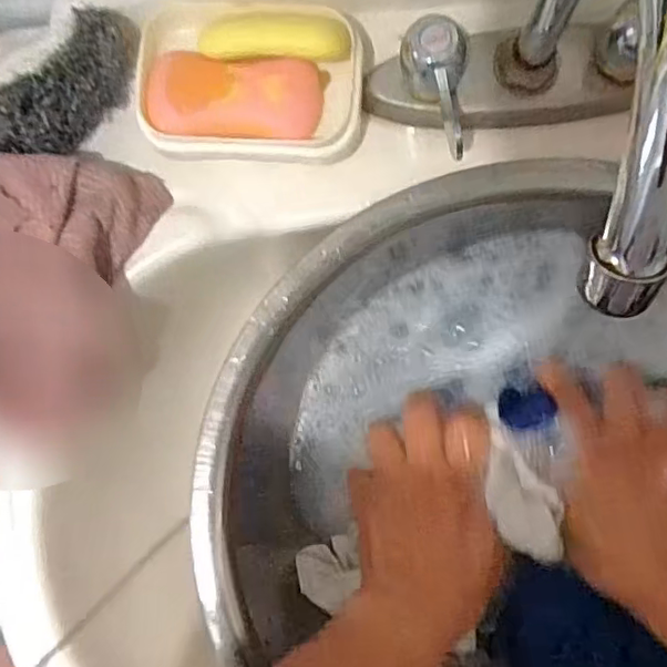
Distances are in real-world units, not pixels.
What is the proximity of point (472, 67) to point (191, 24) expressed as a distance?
5.99 inches

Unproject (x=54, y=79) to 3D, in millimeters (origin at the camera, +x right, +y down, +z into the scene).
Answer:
(-156, -143, 362)

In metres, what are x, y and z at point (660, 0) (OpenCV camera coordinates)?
(0.080, -0.081, 0.157)

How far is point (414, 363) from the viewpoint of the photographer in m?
0.425

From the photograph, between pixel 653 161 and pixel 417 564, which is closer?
pixel 653 161

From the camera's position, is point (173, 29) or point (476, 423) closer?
point (173, 29)

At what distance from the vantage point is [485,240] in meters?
0.411

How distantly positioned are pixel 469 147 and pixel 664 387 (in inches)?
7.64

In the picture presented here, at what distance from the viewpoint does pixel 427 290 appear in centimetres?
42.4

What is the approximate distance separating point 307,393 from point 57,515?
17.4 cm

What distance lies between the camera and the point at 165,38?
1.114ft

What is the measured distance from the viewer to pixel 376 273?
0.432m

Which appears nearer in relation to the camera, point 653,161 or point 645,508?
point 653,161

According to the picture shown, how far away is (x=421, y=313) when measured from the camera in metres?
0.423

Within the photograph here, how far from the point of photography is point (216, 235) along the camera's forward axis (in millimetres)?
389

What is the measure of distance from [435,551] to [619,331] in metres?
0.179

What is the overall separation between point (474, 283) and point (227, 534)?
217 mm

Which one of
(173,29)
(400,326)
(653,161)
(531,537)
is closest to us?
(653,161)

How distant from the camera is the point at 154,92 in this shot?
340 mm

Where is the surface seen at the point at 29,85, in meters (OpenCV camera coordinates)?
(-0.169, -0.137, 0.357)

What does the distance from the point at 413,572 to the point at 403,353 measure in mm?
136

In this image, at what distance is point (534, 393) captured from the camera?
0.400m

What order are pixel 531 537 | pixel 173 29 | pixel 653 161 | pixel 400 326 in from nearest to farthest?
1. pixel 653 161
2. pixel 173 29
3. pixel 531 537
4. pixel 400 326
